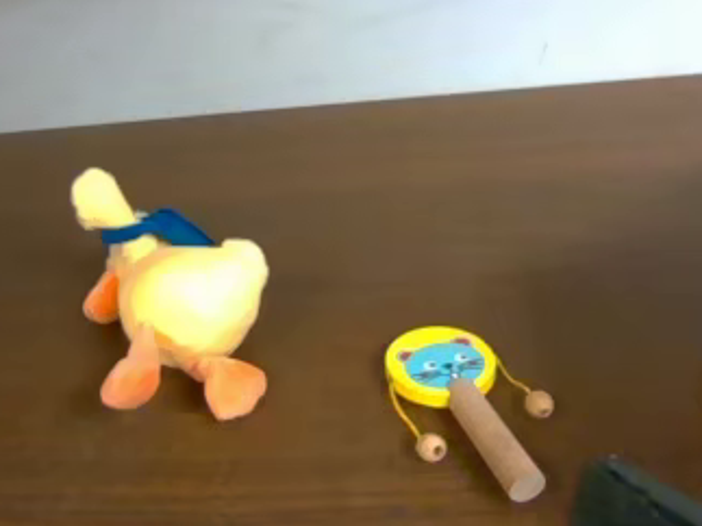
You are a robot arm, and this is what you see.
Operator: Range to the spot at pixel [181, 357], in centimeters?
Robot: About 32.9 centimeters
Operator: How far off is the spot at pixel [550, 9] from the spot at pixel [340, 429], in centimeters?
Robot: About 41.3 centimeters
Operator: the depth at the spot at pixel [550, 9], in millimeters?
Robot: About 583 millimeters
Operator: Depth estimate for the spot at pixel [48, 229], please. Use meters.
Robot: About 0.480 meters
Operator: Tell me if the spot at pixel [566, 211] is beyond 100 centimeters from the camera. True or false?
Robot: False
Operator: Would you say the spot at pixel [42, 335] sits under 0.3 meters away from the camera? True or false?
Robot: False
